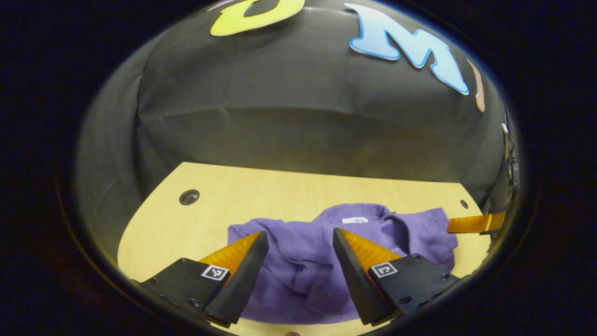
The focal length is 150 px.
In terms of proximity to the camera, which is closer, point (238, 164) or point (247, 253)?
point (247, 253)

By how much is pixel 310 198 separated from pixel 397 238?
0.197 m

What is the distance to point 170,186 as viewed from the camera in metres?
0.285

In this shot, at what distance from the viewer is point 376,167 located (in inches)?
14.54

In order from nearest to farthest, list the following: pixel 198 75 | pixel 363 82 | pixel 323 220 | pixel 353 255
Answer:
1. pixel 353 255
2. pixel 323 220
3. pixel 363 82
4. pixel 198 75

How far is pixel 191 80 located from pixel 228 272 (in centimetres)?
54.8

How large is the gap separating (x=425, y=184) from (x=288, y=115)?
20.46 inches

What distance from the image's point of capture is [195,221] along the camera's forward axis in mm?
219

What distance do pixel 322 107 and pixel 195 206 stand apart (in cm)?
36.7

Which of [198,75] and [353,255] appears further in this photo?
[198,75]

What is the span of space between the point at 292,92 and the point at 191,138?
1.191ft

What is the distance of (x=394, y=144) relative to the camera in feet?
1.054

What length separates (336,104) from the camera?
0.957ft

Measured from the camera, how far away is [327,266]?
14.6cm

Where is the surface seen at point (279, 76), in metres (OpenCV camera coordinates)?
(-0.043, -0.244, 0.274)

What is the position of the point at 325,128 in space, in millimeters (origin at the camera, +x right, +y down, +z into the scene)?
(63, -110, 325)

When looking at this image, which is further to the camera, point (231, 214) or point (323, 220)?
point (231, 214)

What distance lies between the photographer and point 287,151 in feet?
1.215

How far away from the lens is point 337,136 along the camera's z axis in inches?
13.08

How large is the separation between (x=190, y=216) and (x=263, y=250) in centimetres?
20.6

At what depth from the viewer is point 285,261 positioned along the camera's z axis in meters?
0.156

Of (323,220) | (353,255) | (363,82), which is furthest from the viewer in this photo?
(363,82)

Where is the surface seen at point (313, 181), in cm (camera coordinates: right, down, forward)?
(3.8, 2.9, 36.7)
